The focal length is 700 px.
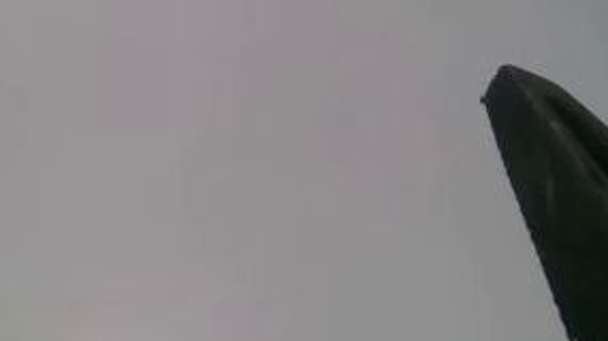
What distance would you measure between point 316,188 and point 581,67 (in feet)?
0.551

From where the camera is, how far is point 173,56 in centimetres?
33.5

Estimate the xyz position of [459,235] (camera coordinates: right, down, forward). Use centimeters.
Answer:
(5.9, 2.5, 29.3)

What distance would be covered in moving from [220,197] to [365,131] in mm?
78

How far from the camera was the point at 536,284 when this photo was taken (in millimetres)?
284

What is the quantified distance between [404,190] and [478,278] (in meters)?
0.045

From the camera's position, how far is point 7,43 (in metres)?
0.321

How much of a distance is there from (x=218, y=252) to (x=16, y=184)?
88 millimetres

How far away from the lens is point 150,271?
0.256 metres

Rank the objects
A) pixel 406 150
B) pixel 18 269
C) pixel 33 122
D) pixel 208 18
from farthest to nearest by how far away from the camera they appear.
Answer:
pixel 208 18
pixel 406 150
pixel 33 122
pixel 18 269

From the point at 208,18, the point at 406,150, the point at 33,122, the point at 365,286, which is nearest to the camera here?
the point at 365,286

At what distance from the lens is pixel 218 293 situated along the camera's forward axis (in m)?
0.256

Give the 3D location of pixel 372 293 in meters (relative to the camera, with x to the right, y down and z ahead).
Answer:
(0.023, 0.044, 0.268)

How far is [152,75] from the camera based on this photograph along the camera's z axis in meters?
0.323

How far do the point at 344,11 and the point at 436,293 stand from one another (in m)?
0.170

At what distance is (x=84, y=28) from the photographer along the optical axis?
337 millimetres

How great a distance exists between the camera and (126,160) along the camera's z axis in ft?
0.942

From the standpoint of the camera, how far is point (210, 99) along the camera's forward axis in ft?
1.048

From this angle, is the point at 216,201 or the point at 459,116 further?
the point at 459,116

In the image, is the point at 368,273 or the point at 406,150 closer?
the point at 368,273

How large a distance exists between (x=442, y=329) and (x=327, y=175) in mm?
76

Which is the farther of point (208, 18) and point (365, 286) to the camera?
point (208, 18)

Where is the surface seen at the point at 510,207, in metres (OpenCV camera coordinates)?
(0.082, 0.014, 0.308)
